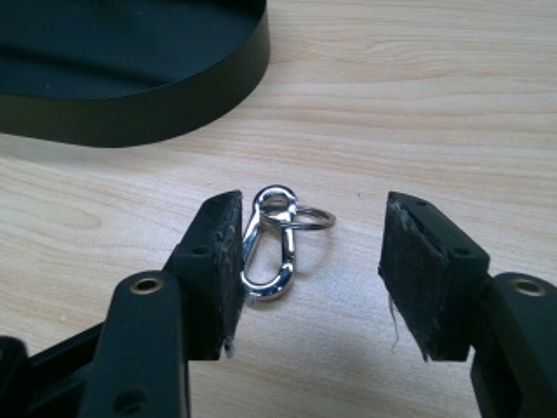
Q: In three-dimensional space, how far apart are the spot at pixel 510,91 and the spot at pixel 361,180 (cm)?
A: 10.3 centimeters.
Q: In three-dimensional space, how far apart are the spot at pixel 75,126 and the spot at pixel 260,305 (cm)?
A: 12.4 centimeters.
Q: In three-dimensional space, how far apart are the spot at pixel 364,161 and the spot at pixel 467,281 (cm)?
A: 10.8 centimeters.
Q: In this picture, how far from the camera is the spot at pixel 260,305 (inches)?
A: 5.3 inches.
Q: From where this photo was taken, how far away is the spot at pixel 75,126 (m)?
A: 0.179 meters.
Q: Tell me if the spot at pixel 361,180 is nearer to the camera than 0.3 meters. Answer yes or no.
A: Yes.
